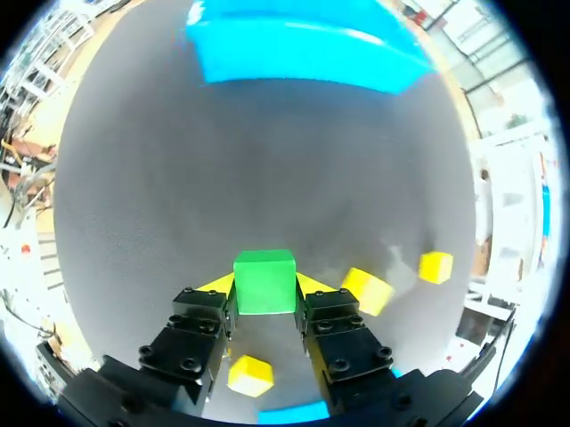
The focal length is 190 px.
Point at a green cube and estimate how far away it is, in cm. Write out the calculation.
Location: (264, 281)
Edge pixels: (234, 283), (297, 281)
Size in pixels = sqrt((297 - 234)^2 + (283 - 281)^2) = 63 px
True size ≈ 3.3 cm
Depth = focal length * true size / size in pixels = 190 * 3.3 / 63 = 10.0 cm
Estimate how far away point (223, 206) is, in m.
0.143
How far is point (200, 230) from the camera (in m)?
0.141
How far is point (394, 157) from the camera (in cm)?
15.8
